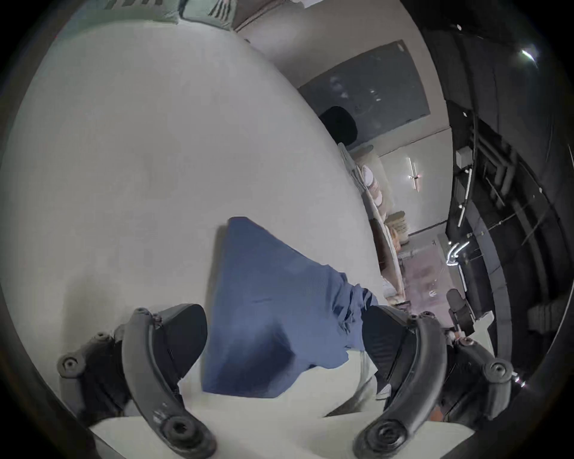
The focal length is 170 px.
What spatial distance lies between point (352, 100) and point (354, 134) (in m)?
1.007

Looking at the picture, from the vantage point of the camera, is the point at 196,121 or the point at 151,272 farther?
the point at 196,121

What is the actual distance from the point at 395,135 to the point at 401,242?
3.808 metres

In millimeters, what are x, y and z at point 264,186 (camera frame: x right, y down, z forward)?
(-32, -60, 229)

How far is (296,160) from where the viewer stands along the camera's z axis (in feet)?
1.167

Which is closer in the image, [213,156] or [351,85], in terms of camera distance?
[213,156]

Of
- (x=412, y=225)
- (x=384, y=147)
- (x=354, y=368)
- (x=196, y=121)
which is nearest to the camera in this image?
(x=196, y=121)

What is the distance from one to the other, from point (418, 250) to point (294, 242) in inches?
285.90

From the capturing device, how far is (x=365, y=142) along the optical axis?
2661 mm

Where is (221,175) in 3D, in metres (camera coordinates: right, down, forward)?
(-0.072, -0.058, 0.170)

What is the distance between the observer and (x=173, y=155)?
127 mm

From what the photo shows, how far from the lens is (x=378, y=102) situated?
78.55 inches

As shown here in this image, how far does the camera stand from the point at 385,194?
335.4 centimetres

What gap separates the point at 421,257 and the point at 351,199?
675.7cm

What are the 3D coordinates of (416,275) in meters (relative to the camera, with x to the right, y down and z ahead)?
(4.948, 1.769, 5.162)

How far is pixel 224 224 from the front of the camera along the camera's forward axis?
156 millimetres

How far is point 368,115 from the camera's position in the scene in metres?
2.230

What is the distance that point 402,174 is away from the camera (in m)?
3.080

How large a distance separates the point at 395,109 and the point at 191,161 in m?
3.309

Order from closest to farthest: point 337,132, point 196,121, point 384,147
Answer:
point 196,121
point 337,132
point 384,147

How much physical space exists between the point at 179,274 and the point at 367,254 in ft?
2.299

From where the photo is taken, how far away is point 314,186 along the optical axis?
1.295 feet

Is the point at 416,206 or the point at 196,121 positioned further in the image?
the point at 416,206
